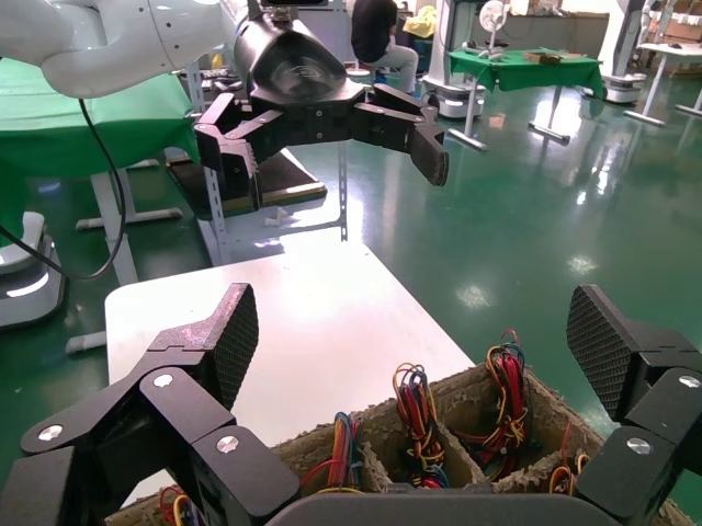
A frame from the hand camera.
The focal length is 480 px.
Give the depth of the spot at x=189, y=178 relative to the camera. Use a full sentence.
Looking through the camera, the spot at x=189, y=178 is about 198 cm away.
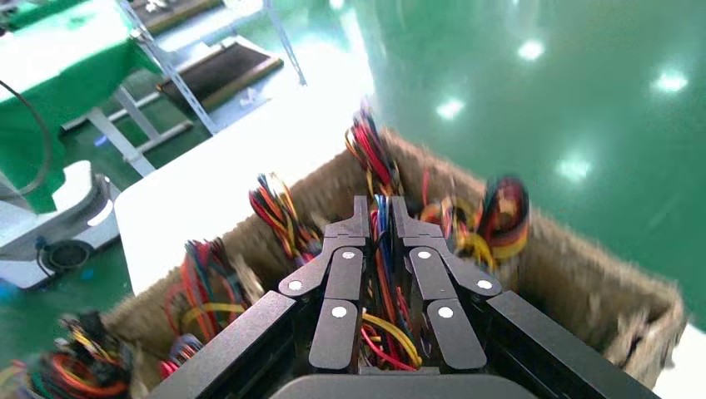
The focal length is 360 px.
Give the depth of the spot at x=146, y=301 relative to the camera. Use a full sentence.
Looking through the camera, the spot at x=146, y=301 is about 29 cm away.
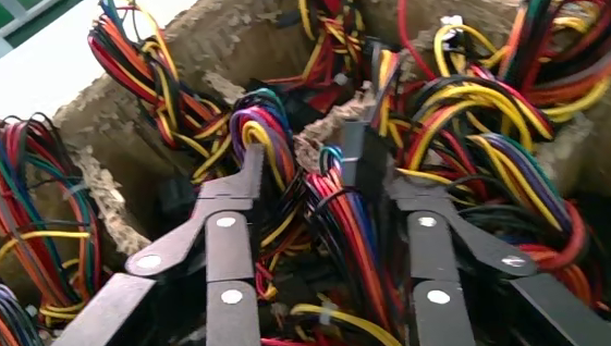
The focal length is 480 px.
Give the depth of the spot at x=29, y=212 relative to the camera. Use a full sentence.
Looking through the camera, the spot at x=29, y=212 is about 20 cm away.
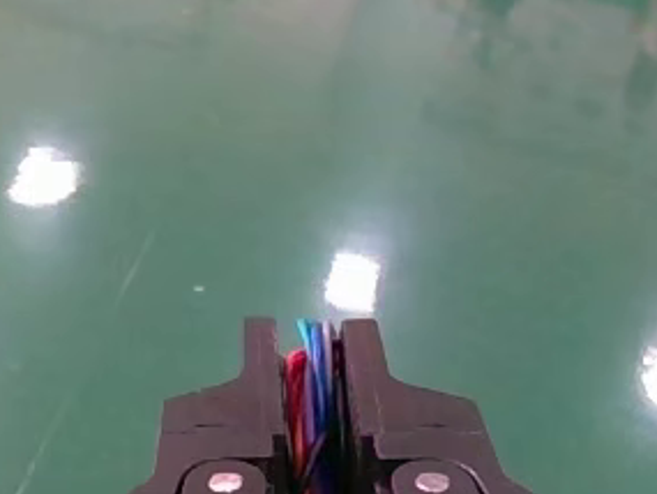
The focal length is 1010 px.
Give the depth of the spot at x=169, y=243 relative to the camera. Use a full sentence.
Looking through the camera, the spot at x=169, y=243 is about 215 cm away.
